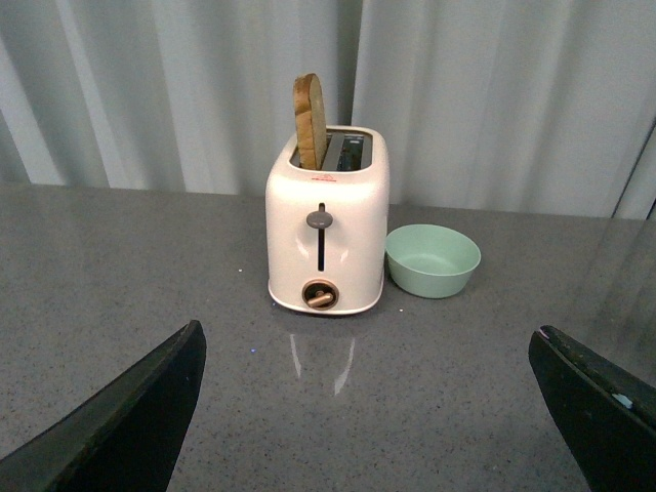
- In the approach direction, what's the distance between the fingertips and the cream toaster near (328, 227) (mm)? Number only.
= 258
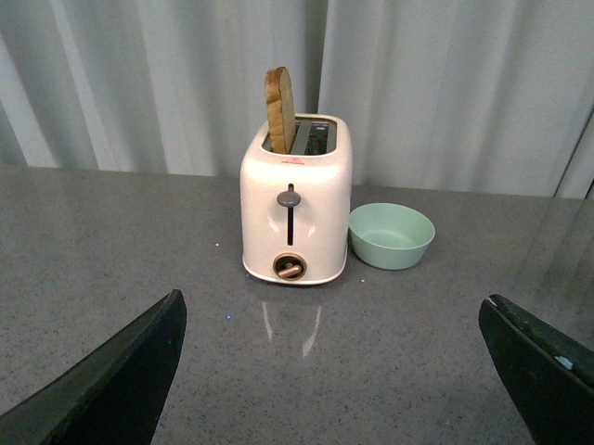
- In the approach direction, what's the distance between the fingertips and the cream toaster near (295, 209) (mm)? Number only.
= 272
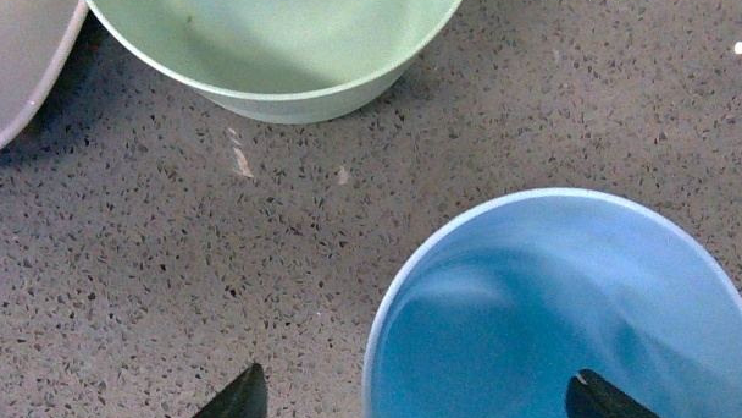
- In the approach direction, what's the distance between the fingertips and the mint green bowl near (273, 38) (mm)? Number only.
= 121
